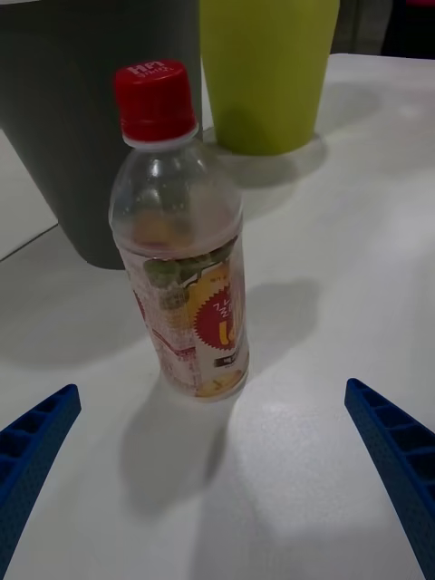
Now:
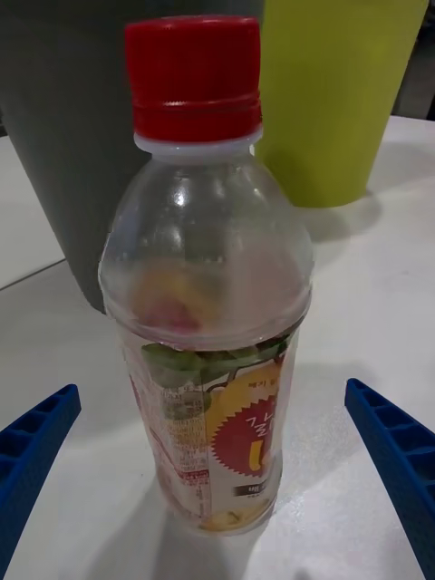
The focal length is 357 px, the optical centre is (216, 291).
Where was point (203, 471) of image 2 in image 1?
[191, 348]
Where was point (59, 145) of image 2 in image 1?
[46, 130]
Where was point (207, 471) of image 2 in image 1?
[194, 348]
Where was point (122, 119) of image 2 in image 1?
[96, 104]
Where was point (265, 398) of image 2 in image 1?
[222, 288]
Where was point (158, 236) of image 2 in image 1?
[145, 196]
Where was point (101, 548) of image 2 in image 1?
[130, 420]
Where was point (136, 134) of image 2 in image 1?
[124, 137]
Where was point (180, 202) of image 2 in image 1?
[155, 174]
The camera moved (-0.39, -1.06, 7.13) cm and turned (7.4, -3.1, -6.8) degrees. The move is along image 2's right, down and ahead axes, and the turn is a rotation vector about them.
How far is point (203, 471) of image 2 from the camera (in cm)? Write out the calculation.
In image 1: (191, 348)
Lens distortion: small
With the camera's turn undone = (191, 348) rotated by (-7.4, 3.1, 6.8) degrees = (200, 394)
Disparity in y = 394 - 471 = -77 px
Pixels from centre = 394 - 291 = 103 px
Depth = (focal length * move down - pixels from centre * move ahead) / disparity = (357 * (-1.06) - 103 * 7.13) / (-77) = (-378.42 - 734.39) / (-77) = -1112.81 / (-77) = 14.5 cm
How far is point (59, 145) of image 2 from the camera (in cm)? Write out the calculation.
In image 1: (46, 130)
Lens distortion: small
With the camera's turn undone = (46, 130) rotated by (-7.4, 3.1, 6.8) degrees = (93, 169)
Disparity in x = 93 - 59 = 34 px
Pixels from centre = 93 - 216 = -123 px
Depth = (focal length * move right - pixels from centre * move ahead) / disparity = (357 * (-0.39) - (-123) * 7.13) / 34 = (-139.23 - (-876.99)) / 34 = 737.76 / 34 = 21.7 cm
